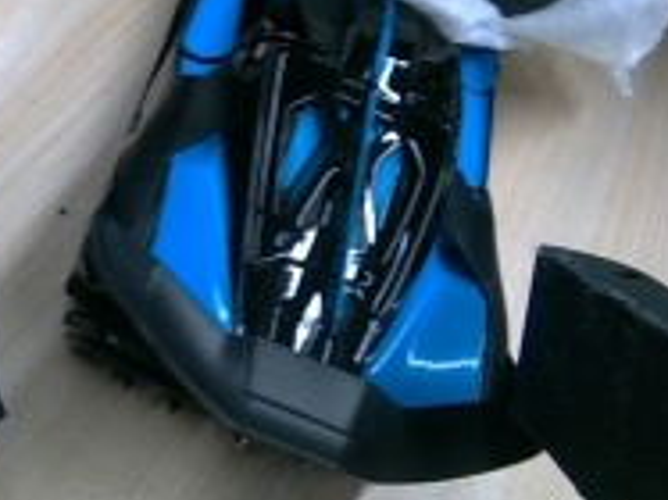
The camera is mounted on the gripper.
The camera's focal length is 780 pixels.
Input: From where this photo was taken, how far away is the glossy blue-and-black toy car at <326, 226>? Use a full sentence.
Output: The distance between the camera and the glossy blue-and-black toy car at <326, 226> comes out to 11.4cm.
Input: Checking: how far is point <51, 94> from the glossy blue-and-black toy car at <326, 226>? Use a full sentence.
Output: A straight line from point <51, 94> to the glossy blue-and-black toy car at <326, 226> would be 6.4cm long.
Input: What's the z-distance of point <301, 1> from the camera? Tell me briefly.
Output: In camera coordinates, point <301, 1> has a depth of 13.1cm.
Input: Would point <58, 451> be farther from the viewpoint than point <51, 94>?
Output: no
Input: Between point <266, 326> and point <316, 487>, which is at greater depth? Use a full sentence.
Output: Between point <266, 326> and point <316, 487>, the greater distance from the camera belongs to point <316, 487>.
